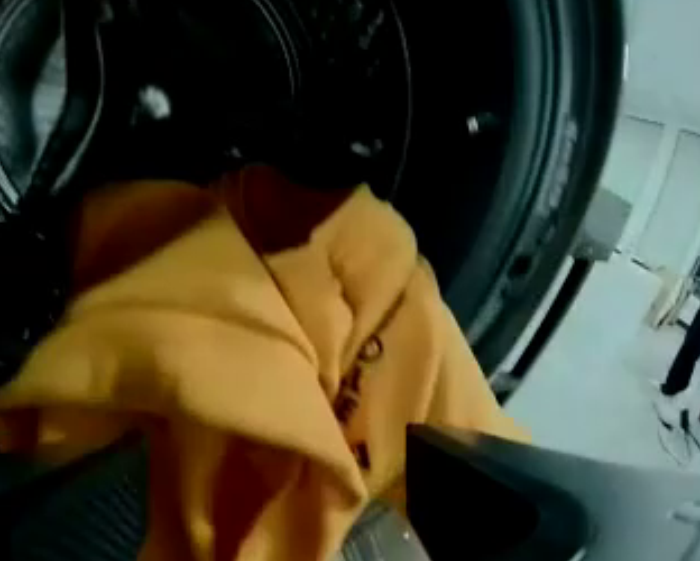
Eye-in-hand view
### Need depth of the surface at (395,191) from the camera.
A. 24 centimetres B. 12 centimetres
A. 24 centimetres

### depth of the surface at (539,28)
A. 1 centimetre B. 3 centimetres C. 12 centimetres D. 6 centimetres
C. 12 centimetres

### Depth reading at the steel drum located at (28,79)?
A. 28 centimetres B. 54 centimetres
A. 28 centimetres

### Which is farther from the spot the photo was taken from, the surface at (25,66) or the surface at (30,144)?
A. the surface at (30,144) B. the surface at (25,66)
A. the surface at (30,144)

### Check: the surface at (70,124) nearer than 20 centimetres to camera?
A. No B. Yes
A. No

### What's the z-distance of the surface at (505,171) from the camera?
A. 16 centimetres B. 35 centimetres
A. 16 centimetres

